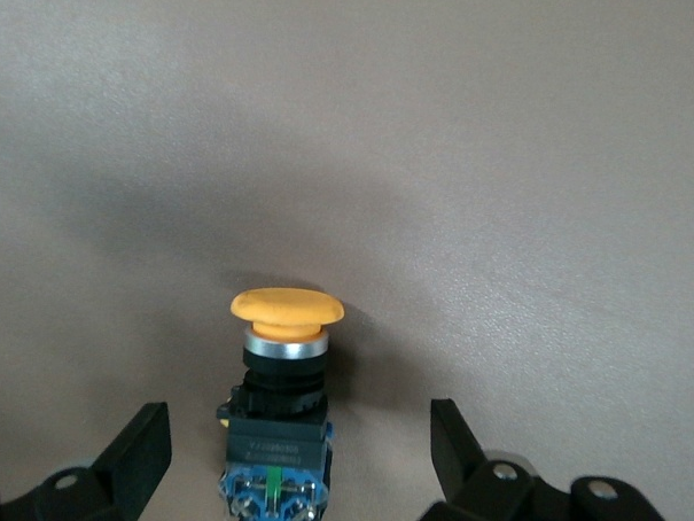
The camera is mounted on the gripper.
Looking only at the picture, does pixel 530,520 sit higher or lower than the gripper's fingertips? Lower.
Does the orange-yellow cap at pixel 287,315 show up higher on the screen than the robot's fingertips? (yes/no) Yes.
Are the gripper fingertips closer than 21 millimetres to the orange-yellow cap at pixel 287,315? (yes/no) No.
